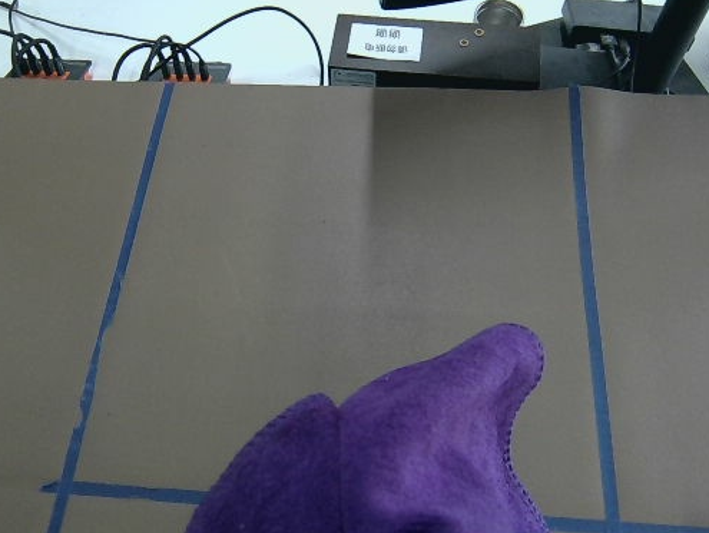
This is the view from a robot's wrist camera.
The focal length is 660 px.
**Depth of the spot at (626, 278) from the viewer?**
22.1 in

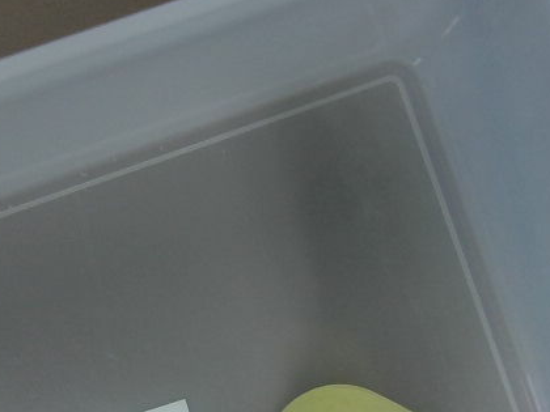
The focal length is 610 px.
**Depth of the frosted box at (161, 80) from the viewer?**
6.6 in

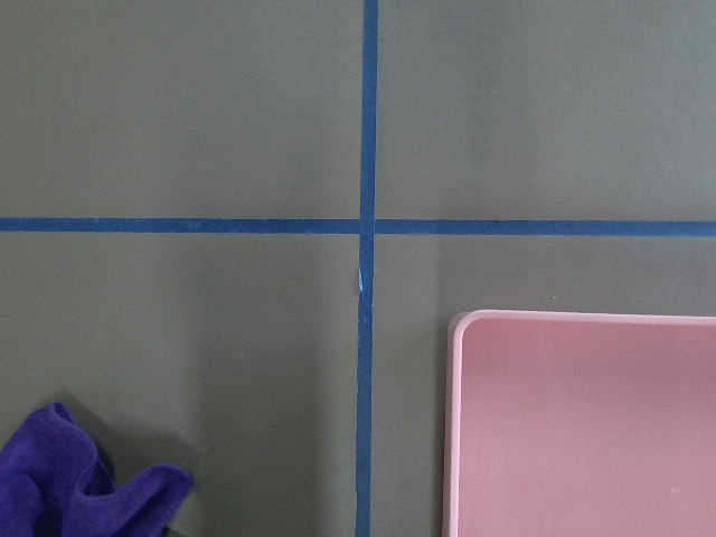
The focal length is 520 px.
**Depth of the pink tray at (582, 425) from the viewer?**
13.5 in

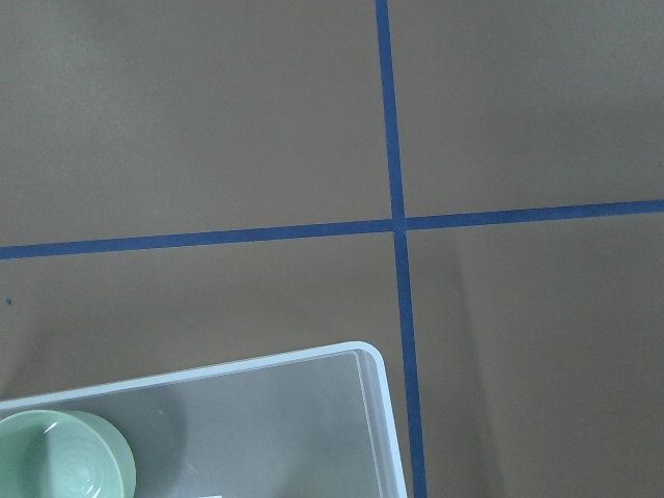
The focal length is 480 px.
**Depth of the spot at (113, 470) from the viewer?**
14.5 in

